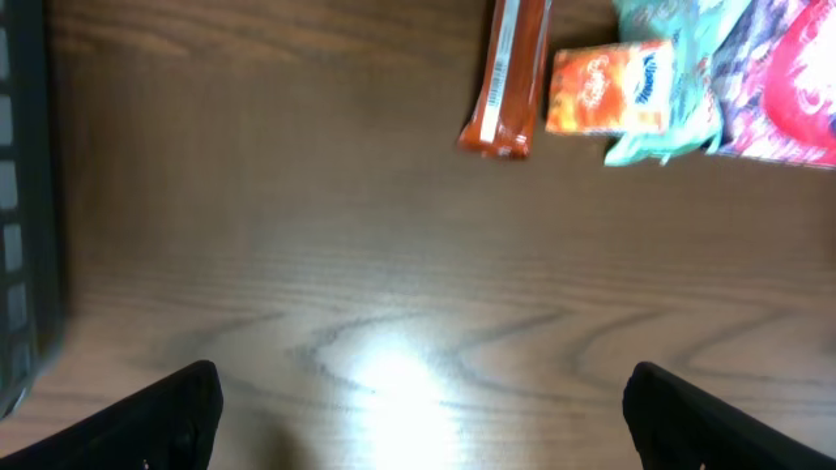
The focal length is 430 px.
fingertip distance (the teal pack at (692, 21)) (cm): 29.5
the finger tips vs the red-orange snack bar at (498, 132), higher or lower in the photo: lower
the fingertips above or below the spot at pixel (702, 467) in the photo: above
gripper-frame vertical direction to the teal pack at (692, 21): up
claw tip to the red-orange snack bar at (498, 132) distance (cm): 22.5
